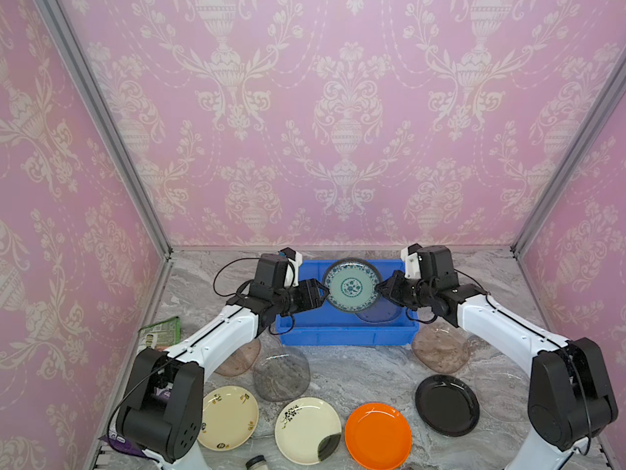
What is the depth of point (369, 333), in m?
0.978
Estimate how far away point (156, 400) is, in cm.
49.4
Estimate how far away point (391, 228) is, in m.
1.211
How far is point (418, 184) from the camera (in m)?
1.082
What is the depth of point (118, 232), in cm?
101.4
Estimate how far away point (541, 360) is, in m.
0.483
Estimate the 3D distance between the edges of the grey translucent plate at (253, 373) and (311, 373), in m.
0.148
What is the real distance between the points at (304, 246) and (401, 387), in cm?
58.0
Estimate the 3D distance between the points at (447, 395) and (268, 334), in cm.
49.0
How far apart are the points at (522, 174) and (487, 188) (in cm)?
9.7
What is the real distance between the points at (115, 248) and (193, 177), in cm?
29.0
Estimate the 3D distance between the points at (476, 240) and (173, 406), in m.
1.111
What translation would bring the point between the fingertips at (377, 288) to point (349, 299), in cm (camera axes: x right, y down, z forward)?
-7.1, 2.7, -0.5
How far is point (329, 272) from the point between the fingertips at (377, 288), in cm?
12.8
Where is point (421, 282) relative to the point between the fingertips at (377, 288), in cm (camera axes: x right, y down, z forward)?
7.5, -1.3, -12.8
